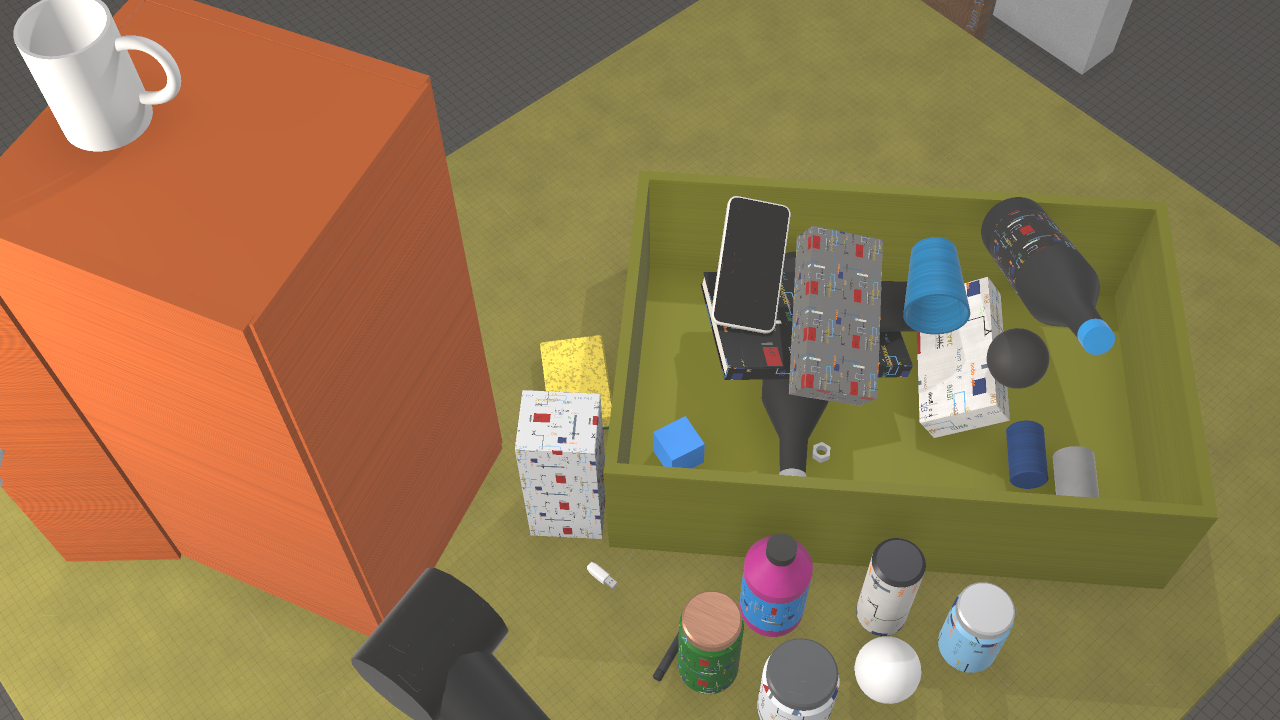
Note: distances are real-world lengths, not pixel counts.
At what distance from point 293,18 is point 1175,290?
246.5 cm

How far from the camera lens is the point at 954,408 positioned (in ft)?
4.90

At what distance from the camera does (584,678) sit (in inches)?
54.62

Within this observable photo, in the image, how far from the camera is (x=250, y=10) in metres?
3.31

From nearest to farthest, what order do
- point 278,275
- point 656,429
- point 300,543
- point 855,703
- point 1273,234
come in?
point 278,275 < point 300,543 < point 855,703 < point 656,429 < point 1273,234

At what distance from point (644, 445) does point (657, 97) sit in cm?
55.6

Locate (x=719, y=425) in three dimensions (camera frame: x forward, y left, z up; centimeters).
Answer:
(155.0, -9.3, -7.6)

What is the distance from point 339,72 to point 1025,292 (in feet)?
2.36

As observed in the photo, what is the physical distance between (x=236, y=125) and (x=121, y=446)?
383mm

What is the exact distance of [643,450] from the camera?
1533 mm

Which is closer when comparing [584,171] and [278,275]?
[278,275]

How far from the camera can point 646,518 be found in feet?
4.61

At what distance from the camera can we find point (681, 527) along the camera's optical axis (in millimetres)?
1414

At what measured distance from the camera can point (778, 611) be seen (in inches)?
53.23

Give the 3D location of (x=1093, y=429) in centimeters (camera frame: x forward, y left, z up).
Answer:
(154.0, -52.5, -8.0)

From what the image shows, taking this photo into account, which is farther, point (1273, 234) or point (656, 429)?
point (1273, 234)

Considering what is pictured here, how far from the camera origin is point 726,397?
1571 millimetres
